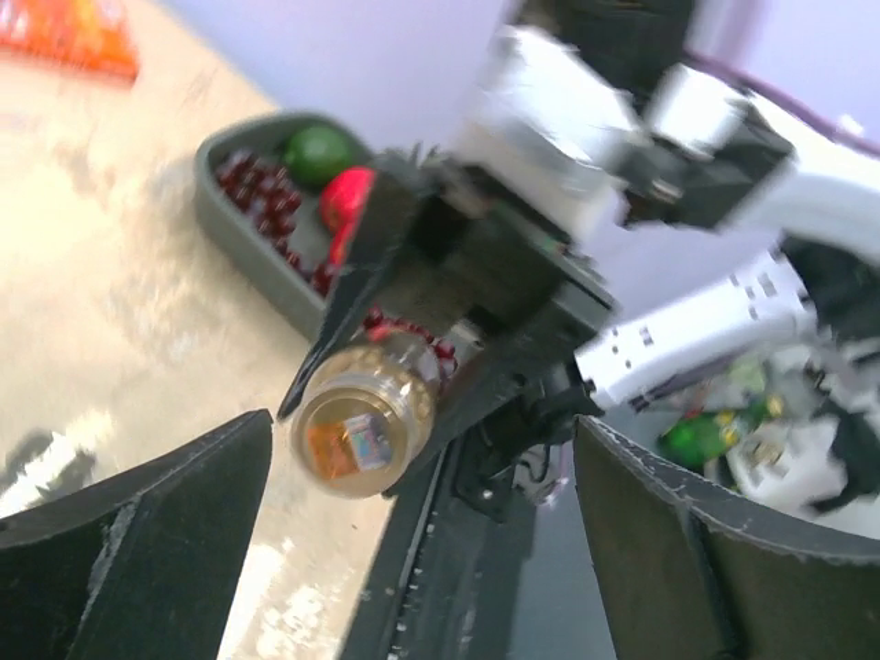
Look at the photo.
1. How much does the wrist need to advance for the fingertips to be even with the fruit tray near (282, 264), in metres?
0.273
2. Estimate the left/right move needed to align the gripper with the bottle near (362, 425). (in metres)
0.019 left
3. How far should you strafe to line up with the fruit tray, in metres?
0.133 left
4. what's the forward distance to the bottle near (362, 425) from the fingertips along the gripper's pointing direction
(in metres)
0.012
